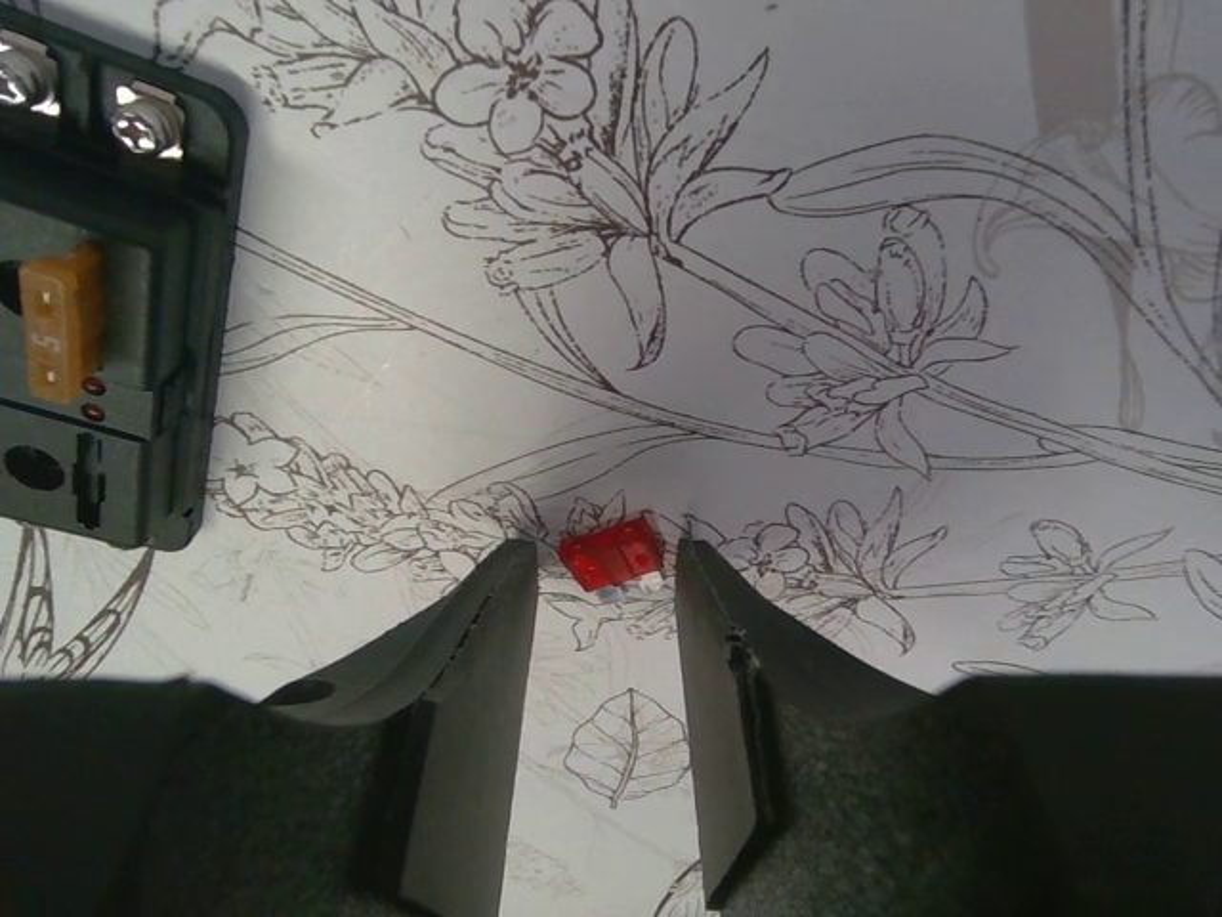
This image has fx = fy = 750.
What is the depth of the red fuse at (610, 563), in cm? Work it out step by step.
Physical span: about 1.9 cm
Edge pixels: (573, 575), (663, 548)
Apparent span = sqrt((663 - 573)^2 + (575 - 548)^2) = 94 px
Depth = focal length * physical span / apparent span = 750 * 1.9 / 94 = 15.2 cm
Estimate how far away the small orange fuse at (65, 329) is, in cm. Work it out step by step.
Physical span: about 1.8 cm
Edge pixels: (59, 257), (72, 400)
Apparent span = sqrt((72 - 59)^2 + (400 - 257)^2) = 144 px
Depth = focal length * physical span / apparent span = 750 * 1.8 / 144 = 9.4 cm
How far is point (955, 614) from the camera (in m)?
0.17
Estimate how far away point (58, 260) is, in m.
0.09
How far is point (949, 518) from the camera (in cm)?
15.0
